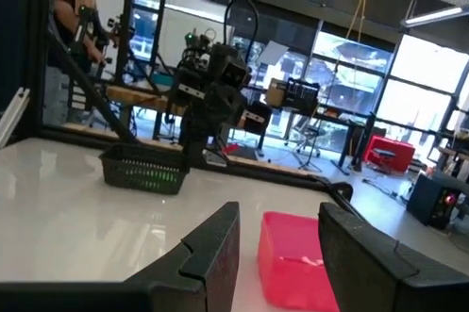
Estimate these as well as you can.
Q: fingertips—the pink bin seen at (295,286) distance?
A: My estimate: 261 millimetres.
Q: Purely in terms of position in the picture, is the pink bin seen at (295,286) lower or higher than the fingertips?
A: In the picture, the pink bin seen at (295,286) appears lower than the fingertips.
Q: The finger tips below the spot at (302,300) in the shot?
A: No.
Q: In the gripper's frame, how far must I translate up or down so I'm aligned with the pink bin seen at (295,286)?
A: Go 188 millimetres down.
